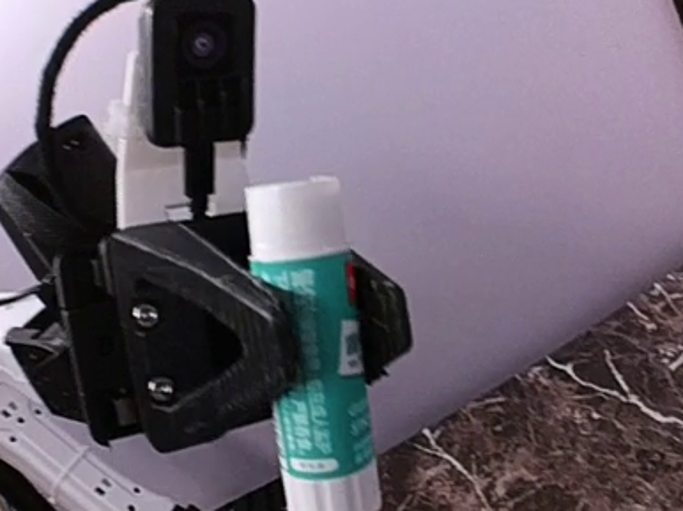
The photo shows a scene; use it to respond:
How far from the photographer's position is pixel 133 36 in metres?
0.55

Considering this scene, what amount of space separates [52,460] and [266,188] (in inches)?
16.78

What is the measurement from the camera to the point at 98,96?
0.56m

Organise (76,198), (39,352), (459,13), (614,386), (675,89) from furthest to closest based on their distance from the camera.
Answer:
(675,89)
(459,13)
(614,386)
(39,352)
(76,198)

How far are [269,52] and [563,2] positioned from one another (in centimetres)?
32.4

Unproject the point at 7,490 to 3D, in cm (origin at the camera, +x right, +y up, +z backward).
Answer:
(-41.9, -28.4, -63.7)

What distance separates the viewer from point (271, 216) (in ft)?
0.42

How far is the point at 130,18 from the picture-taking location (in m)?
0.54

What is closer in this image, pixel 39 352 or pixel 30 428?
pixel 39 352

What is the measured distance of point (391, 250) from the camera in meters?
0.64

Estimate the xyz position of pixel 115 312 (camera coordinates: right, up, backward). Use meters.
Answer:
(-0.073, -0.018, -0.186)

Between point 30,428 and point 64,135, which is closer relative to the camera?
point 64,135

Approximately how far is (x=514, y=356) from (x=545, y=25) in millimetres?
384

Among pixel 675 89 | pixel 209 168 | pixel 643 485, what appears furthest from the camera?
pixel 675 89

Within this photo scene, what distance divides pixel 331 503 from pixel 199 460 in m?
0.61

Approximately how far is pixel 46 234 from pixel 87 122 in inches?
2.06

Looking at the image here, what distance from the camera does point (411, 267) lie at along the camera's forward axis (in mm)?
651

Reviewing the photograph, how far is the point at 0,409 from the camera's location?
1.466 ft

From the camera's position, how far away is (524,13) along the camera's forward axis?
0.60 meters

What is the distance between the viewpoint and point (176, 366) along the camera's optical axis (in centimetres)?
16.6

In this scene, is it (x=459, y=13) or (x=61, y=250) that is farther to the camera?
(x=459, y=13)

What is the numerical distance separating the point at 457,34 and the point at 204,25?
47.3cm

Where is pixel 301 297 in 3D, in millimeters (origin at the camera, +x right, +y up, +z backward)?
(-8, -9, -128)
